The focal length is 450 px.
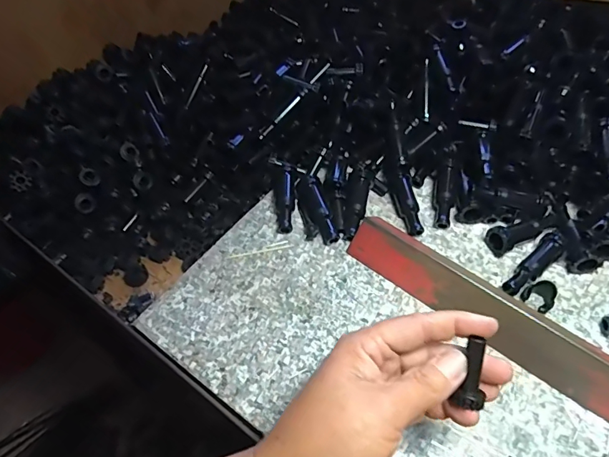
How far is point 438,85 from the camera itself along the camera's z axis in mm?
451

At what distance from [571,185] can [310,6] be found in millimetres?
439

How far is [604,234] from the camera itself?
14.85 inches

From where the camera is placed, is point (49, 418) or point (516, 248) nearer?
point (516, 248)

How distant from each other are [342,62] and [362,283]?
244 mm

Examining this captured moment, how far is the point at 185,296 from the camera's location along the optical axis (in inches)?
14.63

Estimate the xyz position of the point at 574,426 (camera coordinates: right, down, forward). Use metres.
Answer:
(0.186, 0.136, 0.311)

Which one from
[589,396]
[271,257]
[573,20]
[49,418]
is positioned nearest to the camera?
[589,396]

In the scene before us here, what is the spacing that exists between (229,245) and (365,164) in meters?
0.156

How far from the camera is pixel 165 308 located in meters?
0.365

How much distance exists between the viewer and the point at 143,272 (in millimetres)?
410

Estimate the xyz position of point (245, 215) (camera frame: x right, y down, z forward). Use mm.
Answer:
(-55, -12, 422)

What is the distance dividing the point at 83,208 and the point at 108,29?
0.220 meters

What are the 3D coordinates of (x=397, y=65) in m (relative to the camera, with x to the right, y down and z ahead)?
(0.097, -0.172, 0.475)

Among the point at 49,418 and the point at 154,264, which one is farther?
the point at 49,418

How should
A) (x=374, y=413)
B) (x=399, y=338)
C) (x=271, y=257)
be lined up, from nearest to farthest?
(x=374, y=413) → (x=399, y=338) → (x=271, y=257)

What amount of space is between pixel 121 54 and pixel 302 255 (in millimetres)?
318

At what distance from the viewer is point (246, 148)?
43.9cm

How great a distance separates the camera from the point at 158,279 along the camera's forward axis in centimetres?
41.1

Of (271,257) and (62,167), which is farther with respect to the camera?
(62,167)

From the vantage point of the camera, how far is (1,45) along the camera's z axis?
17.29 inches

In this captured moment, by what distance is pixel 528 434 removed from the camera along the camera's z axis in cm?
30.8

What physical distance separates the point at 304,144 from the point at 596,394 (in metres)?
0.315
